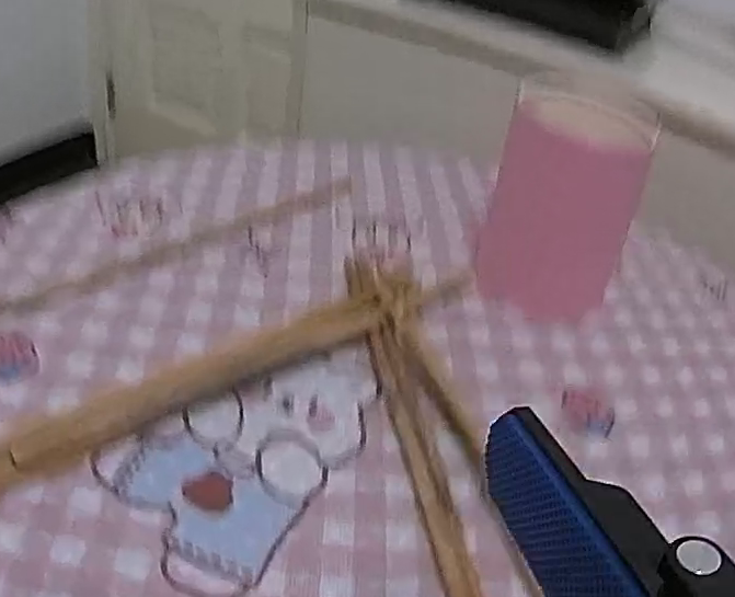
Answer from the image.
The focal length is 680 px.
By my estimate, the pink cylindrical holder at (564, 203) is 32.7 centimeters from the camera.
Point (298, 569) appears at a camera distance of 23.2 centimeters.
The depth of point (733, 549) is 25.8 centimeters.
In this image, the depth of point (368, 121) is roughly 70.0 centimeters.
Checking point (193, 157) against point (185, 544), the farther from the camera turns out to be point (193, 157).
